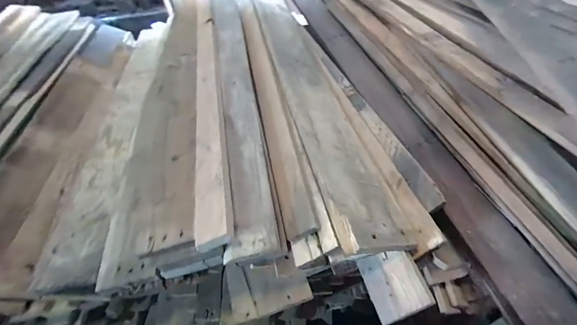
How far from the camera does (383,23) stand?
38.81 inches

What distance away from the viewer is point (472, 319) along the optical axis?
1169 millimetres

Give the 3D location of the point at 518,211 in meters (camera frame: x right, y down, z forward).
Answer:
(0.429, 0.091, 0.527)

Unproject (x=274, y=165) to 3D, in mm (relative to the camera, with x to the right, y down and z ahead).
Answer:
(-29, 5, 607)

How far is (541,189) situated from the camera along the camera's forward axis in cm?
52.1

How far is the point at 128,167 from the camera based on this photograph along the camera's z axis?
0.61 metres

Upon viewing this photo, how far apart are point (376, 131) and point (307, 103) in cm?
18.2

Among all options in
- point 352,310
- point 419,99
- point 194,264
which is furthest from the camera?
point 352,310

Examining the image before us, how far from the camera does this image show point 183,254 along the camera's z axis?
435mm

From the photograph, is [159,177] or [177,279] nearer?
[177,279]

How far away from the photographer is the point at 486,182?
22.56 inches

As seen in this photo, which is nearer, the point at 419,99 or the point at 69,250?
the point at 69,250

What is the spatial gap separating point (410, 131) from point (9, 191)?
0.93 m

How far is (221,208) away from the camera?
443 mm

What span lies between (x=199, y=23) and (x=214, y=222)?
783 mm

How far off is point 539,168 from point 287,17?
0.99m

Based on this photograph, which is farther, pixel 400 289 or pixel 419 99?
pixel 419 99

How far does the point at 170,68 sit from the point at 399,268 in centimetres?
73.3

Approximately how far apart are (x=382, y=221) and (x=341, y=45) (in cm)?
68.4

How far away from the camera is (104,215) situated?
572mm

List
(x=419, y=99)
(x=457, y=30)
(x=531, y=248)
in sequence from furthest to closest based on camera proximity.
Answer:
1. (x=457, y=30)
2. (x=419, y=99)
3. (x=531, y=248)

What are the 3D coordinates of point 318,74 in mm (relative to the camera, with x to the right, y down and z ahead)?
(89, -258, 845)

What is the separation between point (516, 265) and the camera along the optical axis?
49.4cm
